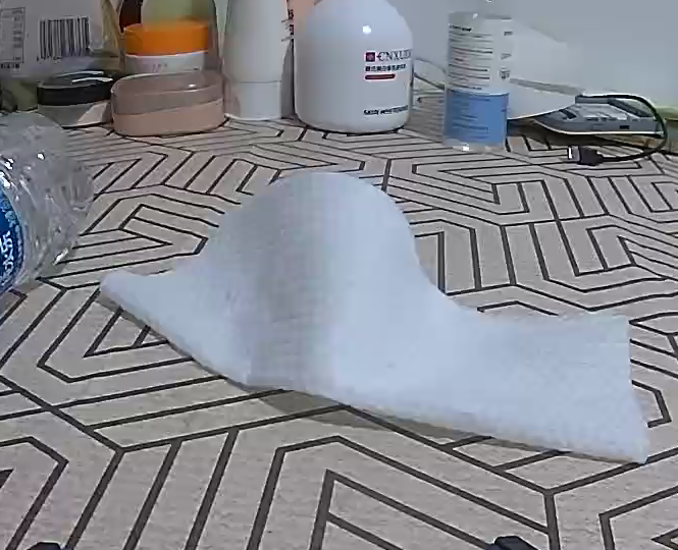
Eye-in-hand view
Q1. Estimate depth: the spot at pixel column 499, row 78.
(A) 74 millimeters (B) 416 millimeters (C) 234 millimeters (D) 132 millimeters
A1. (B)

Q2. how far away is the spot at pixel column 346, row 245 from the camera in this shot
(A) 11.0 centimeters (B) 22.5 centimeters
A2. (B)

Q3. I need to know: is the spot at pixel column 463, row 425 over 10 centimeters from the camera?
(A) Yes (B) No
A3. (A)

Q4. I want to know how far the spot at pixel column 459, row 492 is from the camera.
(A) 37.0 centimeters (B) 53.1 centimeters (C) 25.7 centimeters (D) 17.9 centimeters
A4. (D)

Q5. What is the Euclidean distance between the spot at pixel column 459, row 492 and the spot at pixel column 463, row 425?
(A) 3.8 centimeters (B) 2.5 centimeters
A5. (B)

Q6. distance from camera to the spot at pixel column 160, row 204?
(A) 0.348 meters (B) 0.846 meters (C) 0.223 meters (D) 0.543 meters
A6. (A)

